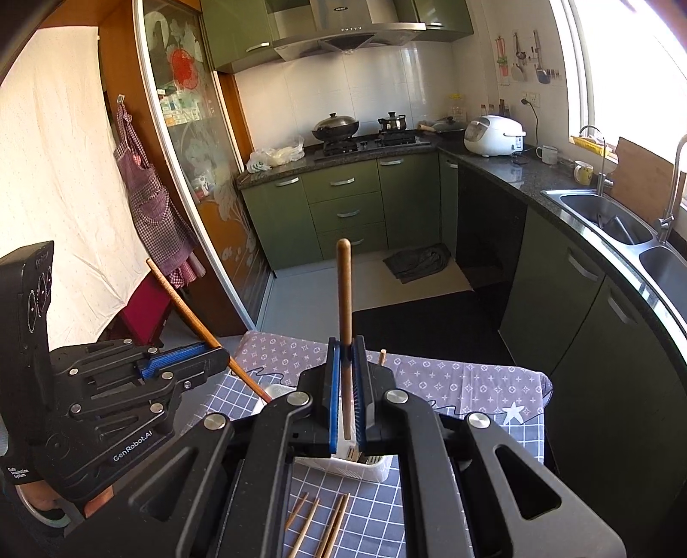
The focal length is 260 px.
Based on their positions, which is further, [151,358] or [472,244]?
[472,244]

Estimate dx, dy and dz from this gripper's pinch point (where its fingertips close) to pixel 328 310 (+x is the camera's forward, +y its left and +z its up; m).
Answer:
(1.506, 0.081, -0.129)

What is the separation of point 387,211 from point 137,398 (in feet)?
5.66

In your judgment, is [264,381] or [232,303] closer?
[264,381]

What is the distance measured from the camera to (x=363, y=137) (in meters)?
1.75

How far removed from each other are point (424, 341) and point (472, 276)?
1.608ft

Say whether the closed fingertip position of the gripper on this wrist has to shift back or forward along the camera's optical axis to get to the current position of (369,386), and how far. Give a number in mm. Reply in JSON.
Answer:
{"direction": "back", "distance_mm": 41}

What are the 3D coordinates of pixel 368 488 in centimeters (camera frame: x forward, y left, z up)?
(28.1, -3.7, -28.1)

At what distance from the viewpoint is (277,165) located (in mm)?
1637

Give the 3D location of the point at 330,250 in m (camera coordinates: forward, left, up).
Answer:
(1.864, 0.074, 0.232)

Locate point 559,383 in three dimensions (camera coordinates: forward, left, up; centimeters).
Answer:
(62.9, -75.0, -34.3)

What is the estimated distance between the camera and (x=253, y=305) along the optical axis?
5.159 feet

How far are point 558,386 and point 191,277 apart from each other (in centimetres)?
170.9

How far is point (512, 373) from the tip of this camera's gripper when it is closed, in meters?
0.39

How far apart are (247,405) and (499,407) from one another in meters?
0.43

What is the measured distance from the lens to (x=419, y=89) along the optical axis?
1.58m

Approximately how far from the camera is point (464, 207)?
4.231ft

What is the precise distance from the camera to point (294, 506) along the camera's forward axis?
270 millimetres

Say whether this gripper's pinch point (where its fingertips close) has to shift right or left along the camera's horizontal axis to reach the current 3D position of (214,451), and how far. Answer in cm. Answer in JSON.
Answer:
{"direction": "left", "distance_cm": 3.6}

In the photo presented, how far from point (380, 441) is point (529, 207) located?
94.5 cm

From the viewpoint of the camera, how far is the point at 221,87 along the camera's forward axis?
4.218ft

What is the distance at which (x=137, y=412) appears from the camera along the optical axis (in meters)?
0.09

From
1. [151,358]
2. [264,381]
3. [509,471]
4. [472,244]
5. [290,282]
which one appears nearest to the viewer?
[509,471]

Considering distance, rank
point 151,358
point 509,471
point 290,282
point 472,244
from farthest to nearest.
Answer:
1. point 290,282
2. point 472,244
3. point 151,358
4. point 509,471

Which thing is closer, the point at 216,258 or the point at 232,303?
the point at 216,258

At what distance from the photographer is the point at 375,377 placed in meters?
0.10

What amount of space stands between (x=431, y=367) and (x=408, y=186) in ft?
4.62
